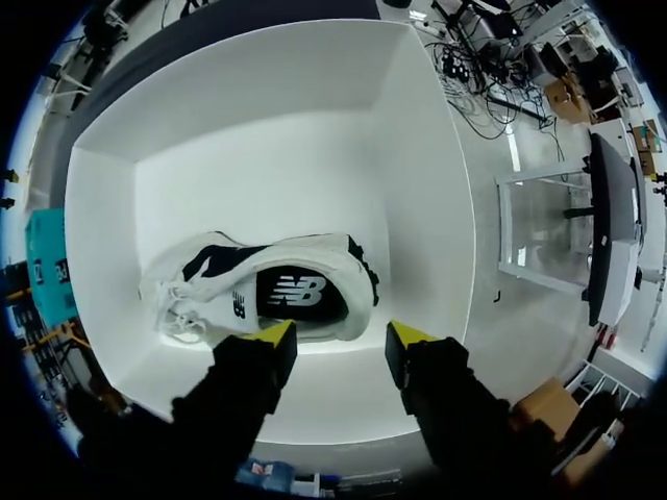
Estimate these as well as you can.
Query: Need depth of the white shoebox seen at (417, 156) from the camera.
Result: ~14.4 cm
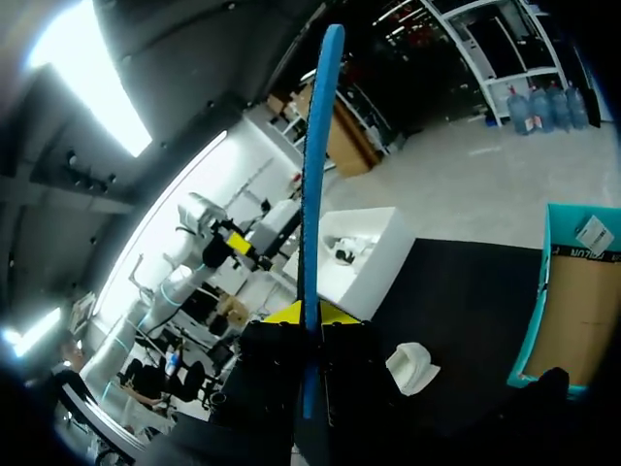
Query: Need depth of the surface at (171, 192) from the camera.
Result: ~373.5 cm
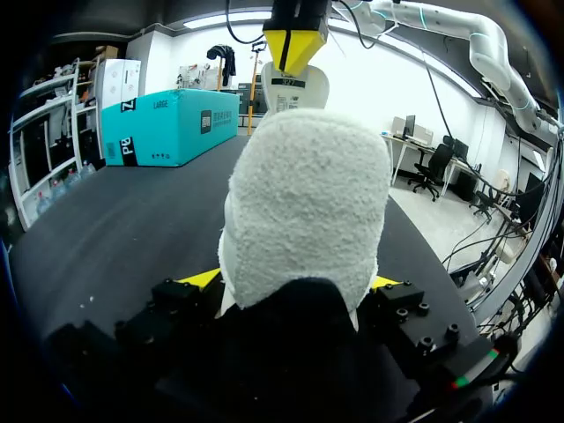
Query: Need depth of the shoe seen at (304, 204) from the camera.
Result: ~6.0 cm
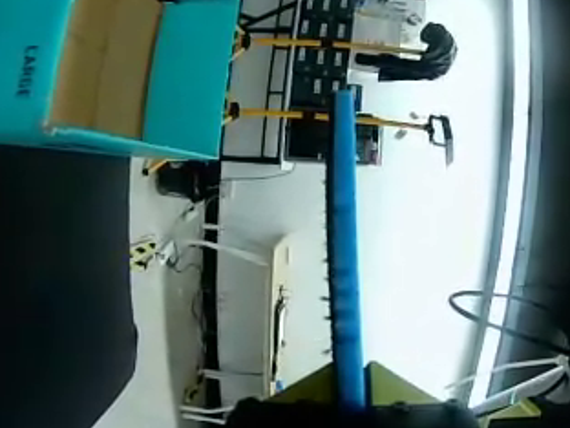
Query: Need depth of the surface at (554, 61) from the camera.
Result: ~247.0 cm
